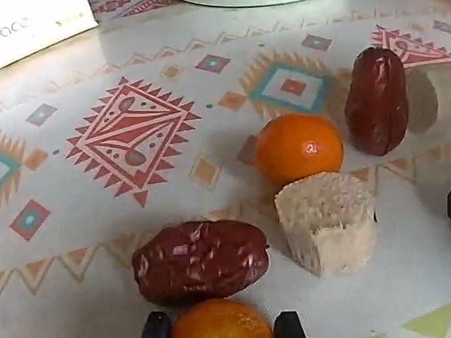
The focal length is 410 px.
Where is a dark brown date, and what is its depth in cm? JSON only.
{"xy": [198, 260], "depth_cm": 12.5}
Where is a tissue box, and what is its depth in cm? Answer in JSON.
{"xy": [22, 16], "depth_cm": 26.3}
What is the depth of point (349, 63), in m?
0.23
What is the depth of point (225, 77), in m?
0.23
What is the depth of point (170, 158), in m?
0.19
